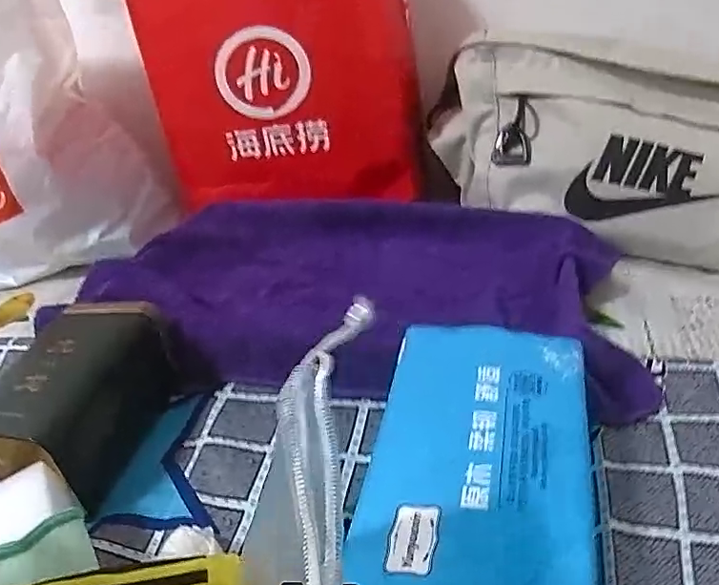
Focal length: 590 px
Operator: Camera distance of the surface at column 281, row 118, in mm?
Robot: Around 506mm.
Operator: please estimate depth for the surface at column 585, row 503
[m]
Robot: The surface at column 585, row 503 sits about 0.184m away.
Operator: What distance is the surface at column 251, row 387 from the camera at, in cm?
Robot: About 34.8cm.
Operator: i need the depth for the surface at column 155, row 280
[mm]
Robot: Its depth is about 433mm.
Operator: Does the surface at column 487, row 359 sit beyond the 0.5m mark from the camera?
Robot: No
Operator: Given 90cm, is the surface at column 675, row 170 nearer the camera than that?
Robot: Yes
